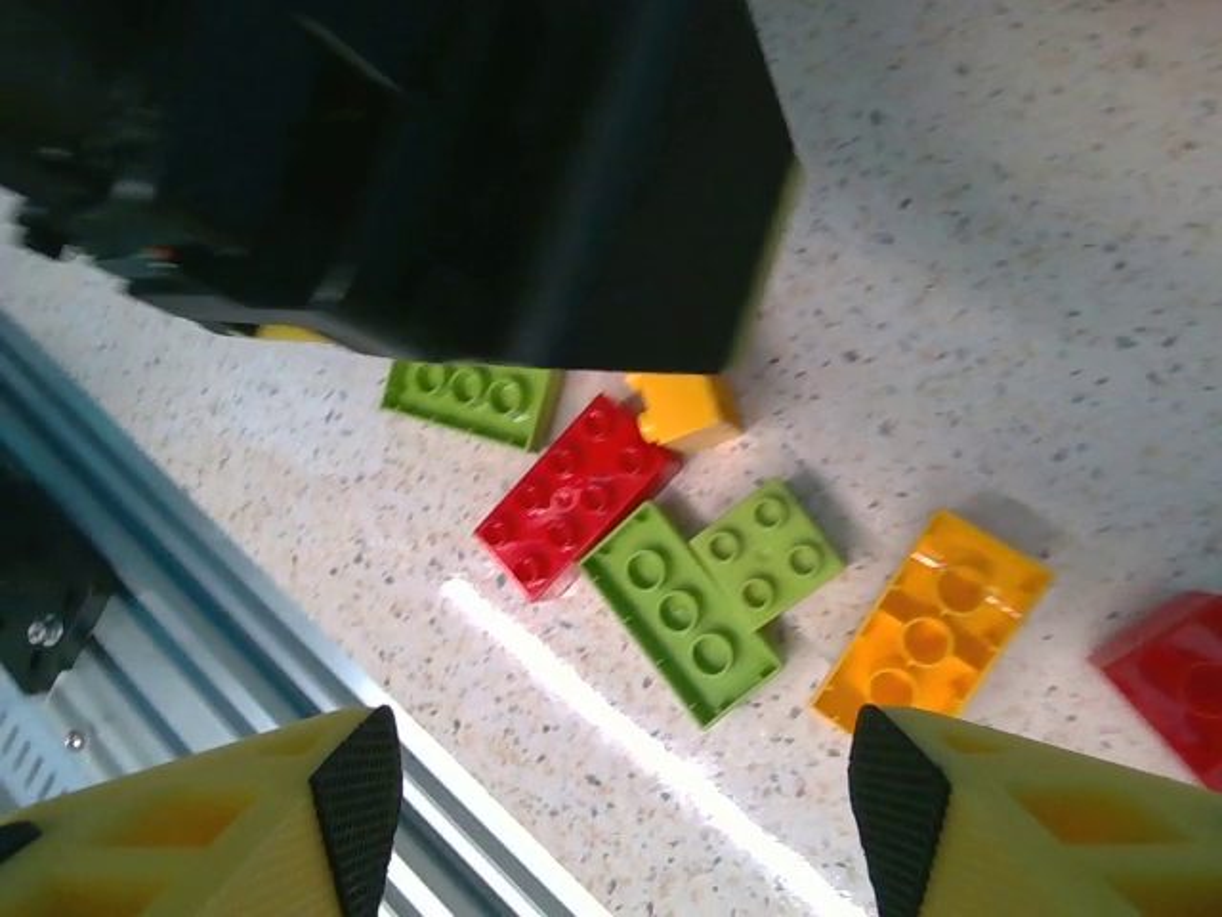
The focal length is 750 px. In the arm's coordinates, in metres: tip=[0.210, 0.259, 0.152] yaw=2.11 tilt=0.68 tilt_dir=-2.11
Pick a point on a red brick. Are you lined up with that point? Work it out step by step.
Red brick: at (573, 493)
Where the gripper would land if lowered straight down: (789, 635)
Gap right in the picture ≈ -0.061 m
Gap up in the picture ≈ 0.044 m
Picture right, in the arm's axes = (cos(yaw), sin(yaw)) = (cos(2.11), sin(2.11)) = (-0.513, 0.858)
Picture up, in the arm's axes = (-sin(yaw), cos(yaw)) = (-0.858, -0.513)
Move = gap right · picture right + gap up · picture up = -0.061 · (-0.513, 0.858) + 0.044 · (-0.858, -0.513) = (-0.006, -0.075) m
Target = tip + move = (0.210, 0.259) + (-0.006, -0.075) = (0.204, 0.184) m
Length of the move = √((-0.006)² + (-0.075)²) = 0.075 m
Lined up (within 0.02 m)? 0.075 ≥ 0.02, so no
